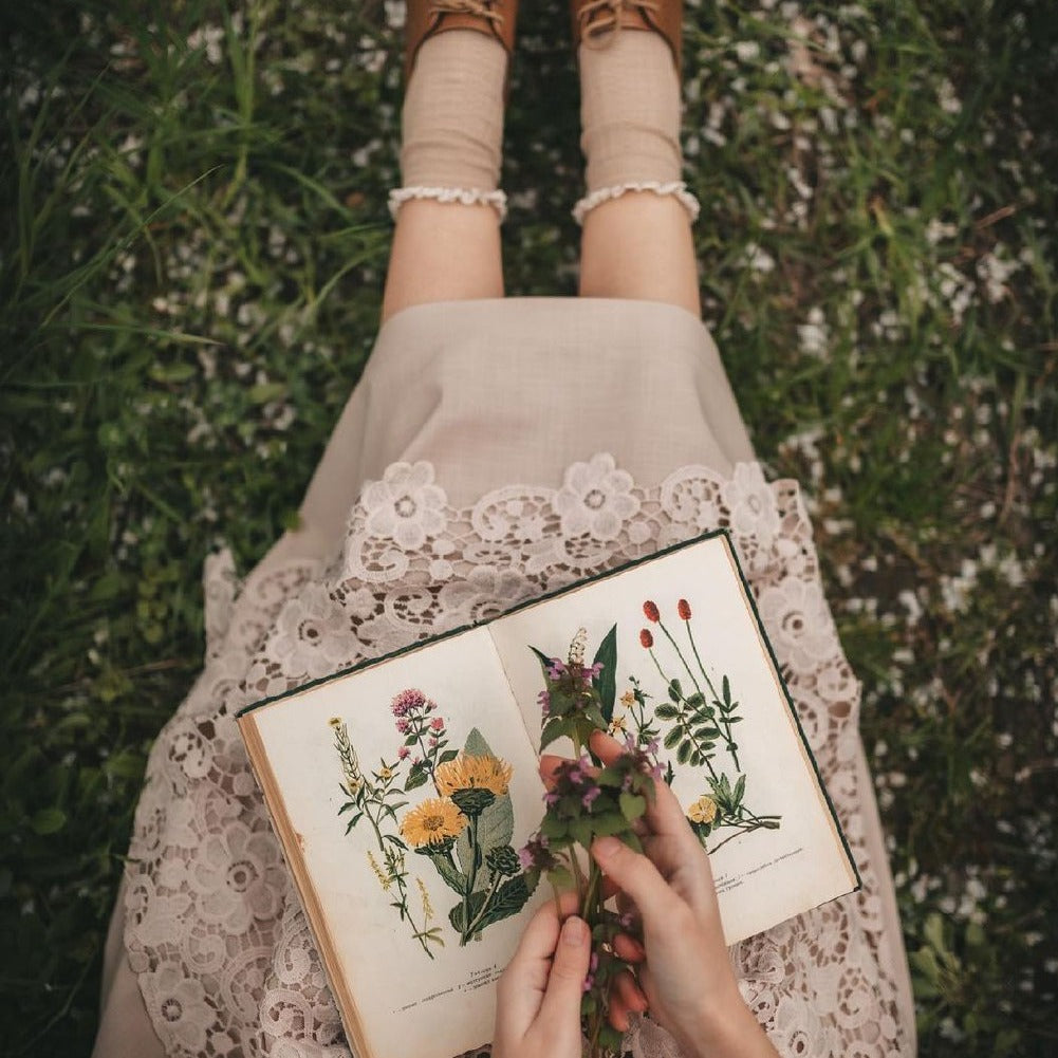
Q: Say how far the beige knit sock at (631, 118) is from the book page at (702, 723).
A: 0.458 m
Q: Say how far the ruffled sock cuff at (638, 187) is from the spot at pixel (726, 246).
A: 0.146 m
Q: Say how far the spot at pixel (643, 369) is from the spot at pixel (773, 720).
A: 0.245 m
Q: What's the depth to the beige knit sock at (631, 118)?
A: 0.997 m
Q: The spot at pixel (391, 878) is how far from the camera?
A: 0.817 m
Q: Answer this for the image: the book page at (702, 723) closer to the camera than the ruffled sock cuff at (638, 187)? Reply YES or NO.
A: YES
